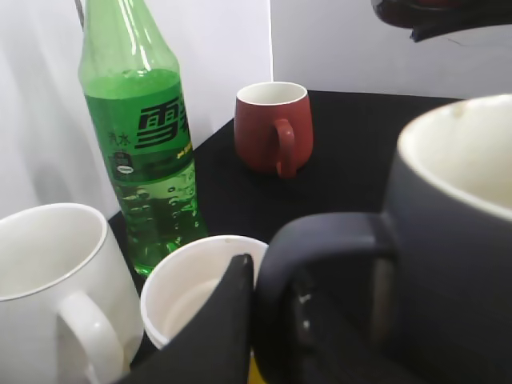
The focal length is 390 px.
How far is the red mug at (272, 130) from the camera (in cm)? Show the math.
Actual size ~ 8.7 cm
Edge pixels: (234, 130), (312, 130)
Size in the image = 312 - 234 = 78 px
Depth = focal length * actual size / size in the image = 390 * 8.7 / 78 = 43.5 cm
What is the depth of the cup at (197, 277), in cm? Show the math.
Actual size ~ 7.0 cm
Edge pixels: (143, 320), (249, 237)
Size in the image = sqrt((249 - 143)**2 + (320 - 237)**2) = 135 px
Depth = focal length * actual size / size in the image = 390 * 7.0 / 135 = 20.2 cm
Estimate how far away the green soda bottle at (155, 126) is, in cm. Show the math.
Actual size ~ 5.7 cm
Edge pixels: (99, 143), (186, 118)
Size in the image = sqrt((186 - 99)**2 + (143 - 118)**2) = 91 px
Depth = focal length * actual size / size in the image = 390 * 5.7 / 91 = 24.4 cm
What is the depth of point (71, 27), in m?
0.319
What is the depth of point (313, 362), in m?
0.069
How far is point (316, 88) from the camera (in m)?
0.692
